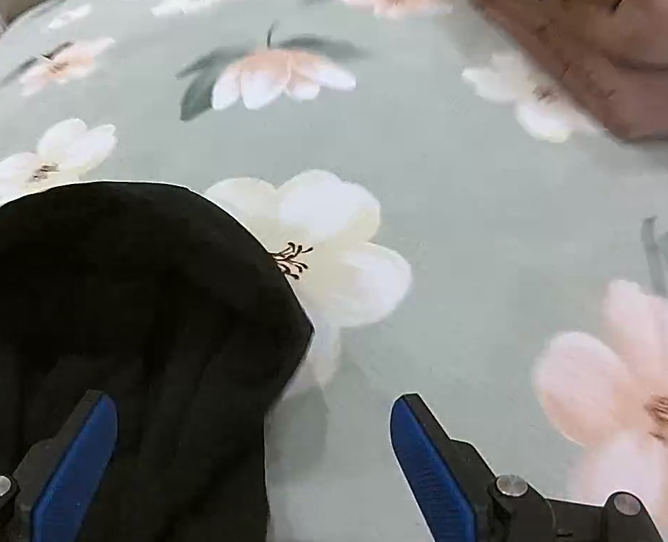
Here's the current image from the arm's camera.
farther one between the point at 165,0 and the point at 143,541 ... The point at 165,0.
the point at 190,275-the point at 303,113 closer to camera ... The point at 190,275.
the point at 558,375 camera range ... 10.7 in.
estimated 3D distance, the point at 558,375 to the point at 40,216 ... 13.7 in.
